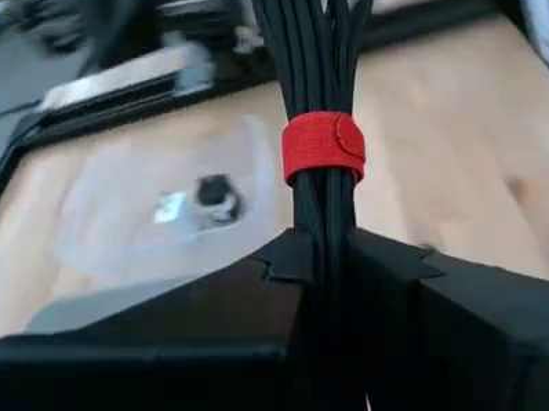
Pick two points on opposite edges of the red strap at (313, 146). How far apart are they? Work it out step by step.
Real span ~ 1.9 cm
Endpoints: (283, 148), (363, 145)
Span in the image = sqrt((363 - 283)**2 + (148 - 145)**2) = 80 px
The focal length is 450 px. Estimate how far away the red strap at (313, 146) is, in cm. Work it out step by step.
Depth = focal length * real span / span in the image = 450 * 1.9 / 80 = 10.7 cm
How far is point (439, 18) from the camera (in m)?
0.58
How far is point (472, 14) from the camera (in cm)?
56.7
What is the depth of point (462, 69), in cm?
51.7
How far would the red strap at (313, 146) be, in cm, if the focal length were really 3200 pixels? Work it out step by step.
Depth = focal length * real span / span in the image = 3200 * 1.9 / 80 = 76.0 cm
